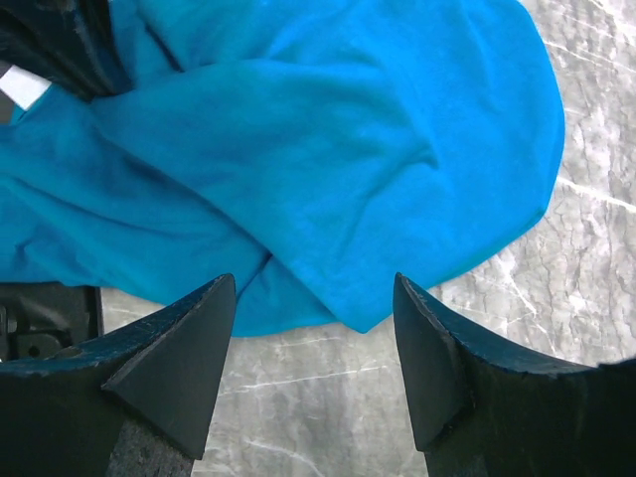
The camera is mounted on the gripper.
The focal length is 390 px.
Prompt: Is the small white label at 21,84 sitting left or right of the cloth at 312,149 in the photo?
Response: Left.

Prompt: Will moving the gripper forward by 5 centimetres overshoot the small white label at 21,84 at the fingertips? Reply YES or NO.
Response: NO.

